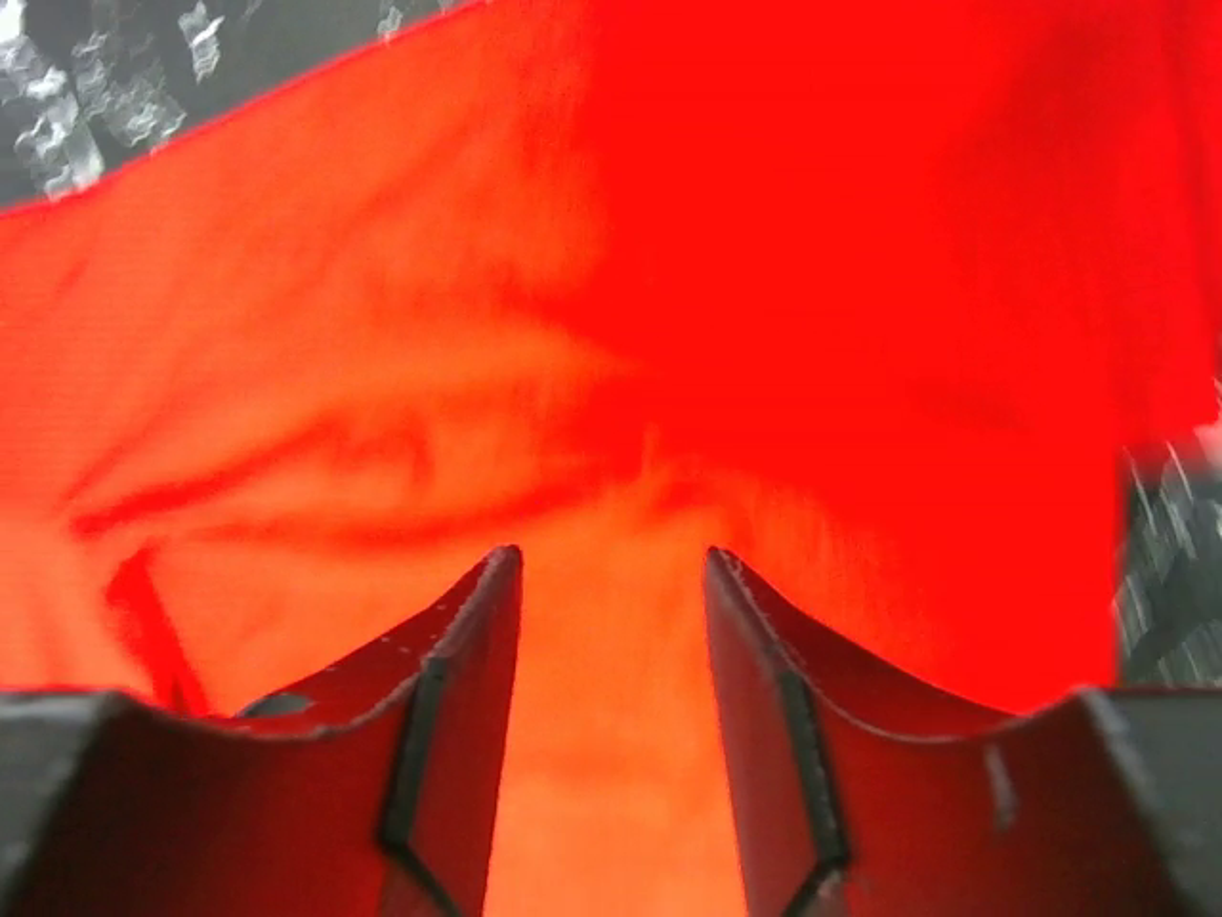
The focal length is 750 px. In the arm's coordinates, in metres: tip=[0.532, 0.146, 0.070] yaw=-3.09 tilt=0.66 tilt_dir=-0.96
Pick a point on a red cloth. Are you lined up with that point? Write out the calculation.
Red cloth: at (617, 287)
Spot straight below the gripper: (689, 480)
Offset right in the image ≈ -0.018 m
Offset up in the image ≈ 0.049 m
Image right, in the arm's axes = (cos(yaw), sin(yaw)) = (cos(-3.09), sin(-3.09)) = (-0.999, -0.052)
Image up, in the arm's axes = (-sin(yaw), cos(yaw)) = (0.052, -0.999)
Move = offset right · image right + offset up · image up = -0.018 · (-0.999, -0.052) + 0.049 · (0.052, -0.999) = (0.021, -0.048) m
Goal = tip + move = (0.532, 0.146) + (0.021, -0.048) = (0.553, 0.098) m
Distance to move = √(0.021² + (-0.048)²) = 0.052 m
Lined up (within 0.02 m)? 0.052 ≥ 0.02, so no
